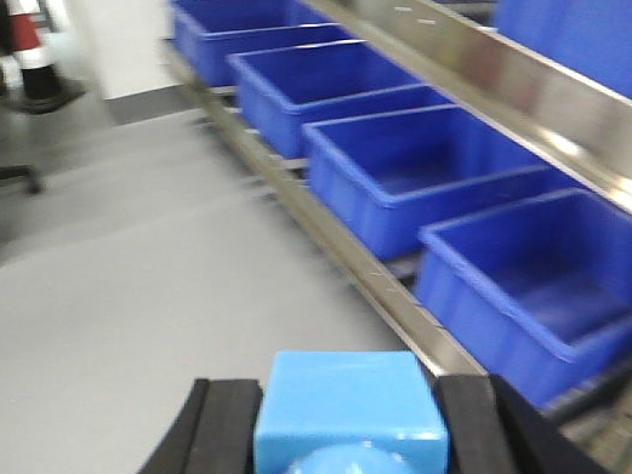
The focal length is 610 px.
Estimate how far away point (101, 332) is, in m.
1.64
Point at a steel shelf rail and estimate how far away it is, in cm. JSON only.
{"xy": [411, 321], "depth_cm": 106.5}
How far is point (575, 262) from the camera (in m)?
1.31
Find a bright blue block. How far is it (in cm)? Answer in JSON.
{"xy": [339, 397], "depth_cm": 10.7}
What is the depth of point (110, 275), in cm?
179.3
